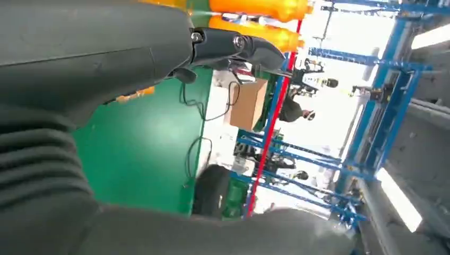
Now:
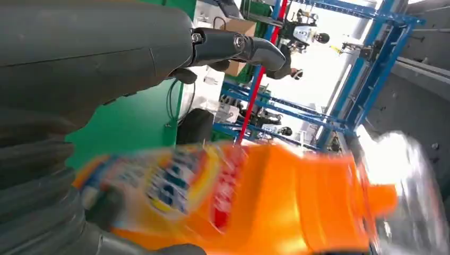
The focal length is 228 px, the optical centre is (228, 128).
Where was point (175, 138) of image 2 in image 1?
[192, 197]
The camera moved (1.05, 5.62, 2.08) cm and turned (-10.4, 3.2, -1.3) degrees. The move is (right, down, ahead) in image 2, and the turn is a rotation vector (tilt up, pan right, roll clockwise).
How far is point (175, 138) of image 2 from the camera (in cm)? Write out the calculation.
In image 1: (192, 197)
Lens distortion: small
With the camera's turn undone = (192, 197) rotated by (10.4, -3.2, 1.3) degrees = (179, 153)
Shift in y = 153 - 138 = 15 px
Pixels from centre = 153 - 128 = 25 px
Depth = (focal length * move down - pixels from centre * move ahead) / shift = (228 * 5.62 - 25 * 2.08) / 15 = (1281.36 - 52) / 15 = 1229.36 / 15 = 82.0 cm
